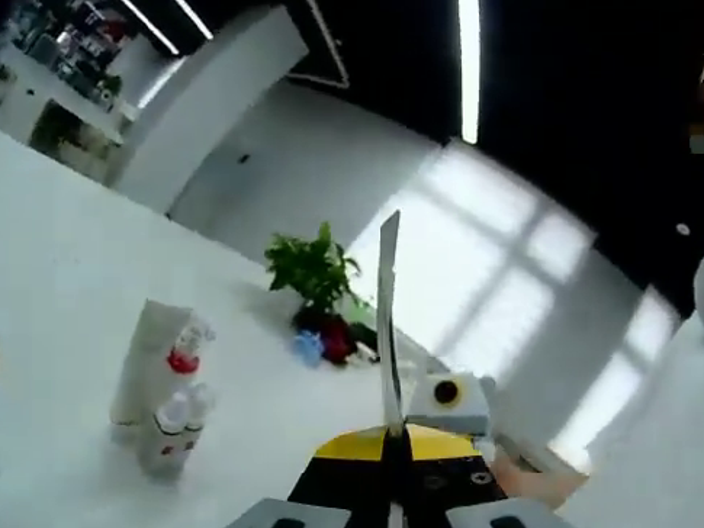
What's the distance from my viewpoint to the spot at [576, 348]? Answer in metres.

1.932 m

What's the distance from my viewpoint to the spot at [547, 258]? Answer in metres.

2.194 m

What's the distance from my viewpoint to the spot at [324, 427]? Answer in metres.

0.611 m

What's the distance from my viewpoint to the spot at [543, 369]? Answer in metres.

1.973 m

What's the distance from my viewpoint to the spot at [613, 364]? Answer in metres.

1.789 m

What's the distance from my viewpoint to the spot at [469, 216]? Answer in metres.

2.454 m

